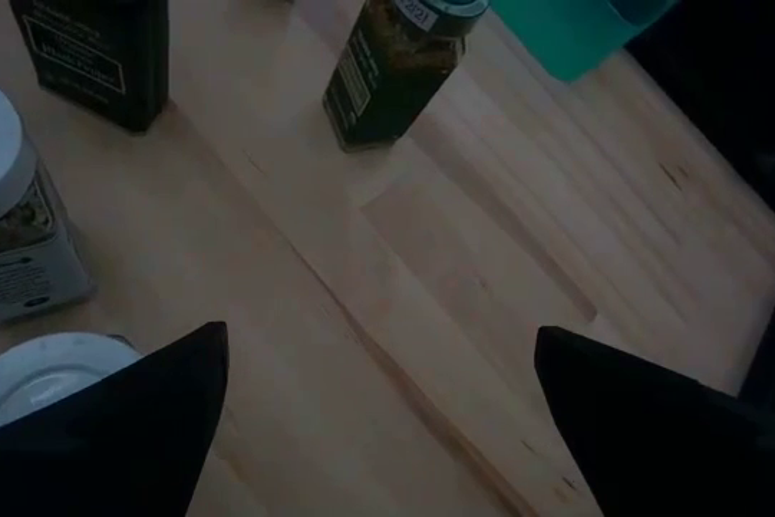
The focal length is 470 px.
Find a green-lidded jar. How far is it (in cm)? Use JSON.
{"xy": [402, 56], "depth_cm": 21.5}
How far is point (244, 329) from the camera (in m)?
0.228
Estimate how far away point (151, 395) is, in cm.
7.1
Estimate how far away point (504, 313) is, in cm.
28.3
